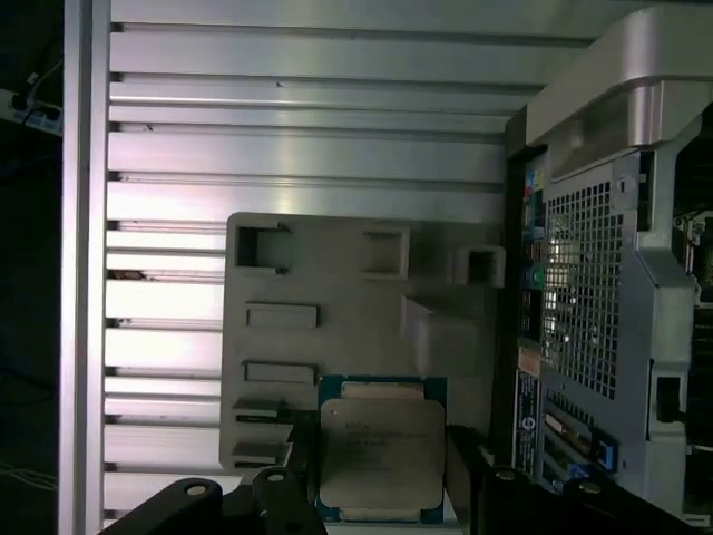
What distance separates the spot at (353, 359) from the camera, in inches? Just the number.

13.7

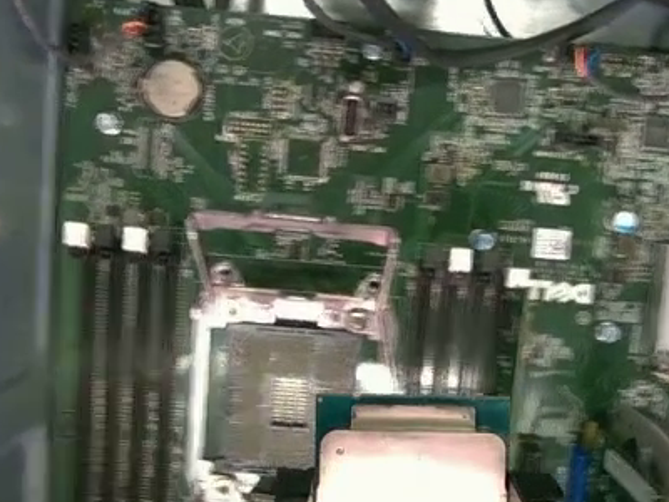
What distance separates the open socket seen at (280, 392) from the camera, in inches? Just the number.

10.1

